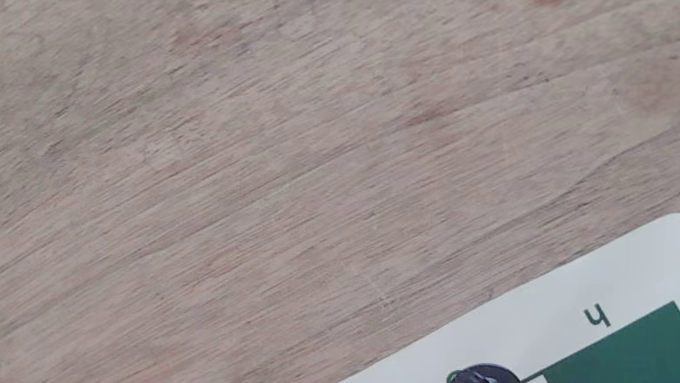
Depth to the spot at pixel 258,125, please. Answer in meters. It's about 0.303 m away.
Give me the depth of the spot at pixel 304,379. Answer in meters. Around 0.264 m.
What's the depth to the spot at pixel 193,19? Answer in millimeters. That's 328 mm.
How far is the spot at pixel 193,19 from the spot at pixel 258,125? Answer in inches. It comes to 1.9 in.
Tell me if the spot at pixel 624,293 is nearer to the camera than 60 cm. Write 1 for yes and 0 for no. 1
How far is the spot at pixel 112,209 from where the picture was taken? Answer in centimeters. Somewhere near 30.1 cm.
